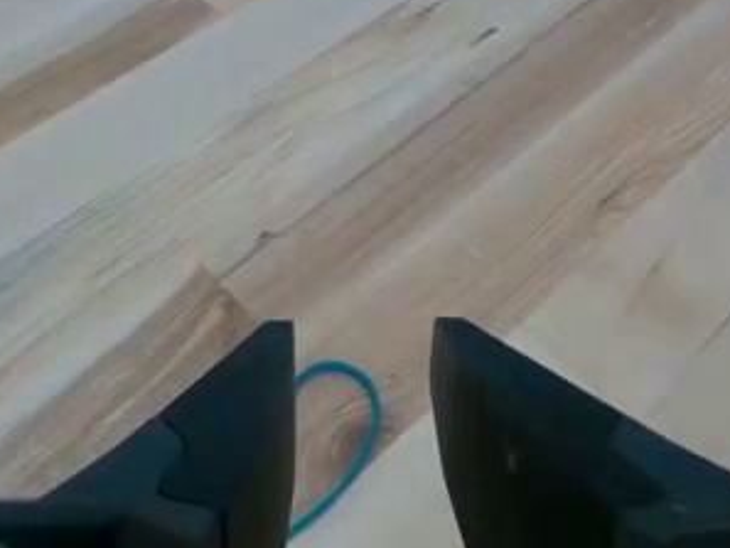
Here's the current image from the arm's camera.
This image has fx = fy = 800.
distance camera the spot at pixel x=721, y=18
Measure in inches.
13.6 inches
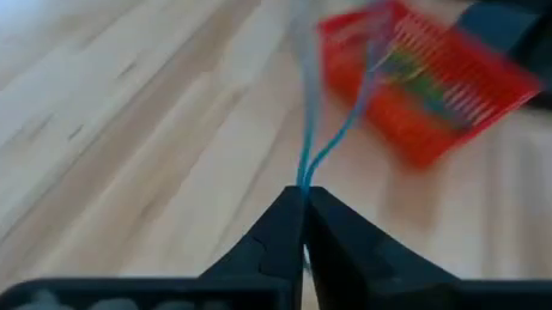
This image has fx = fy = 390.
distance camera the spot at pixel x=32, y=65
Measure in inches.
12.6 inches
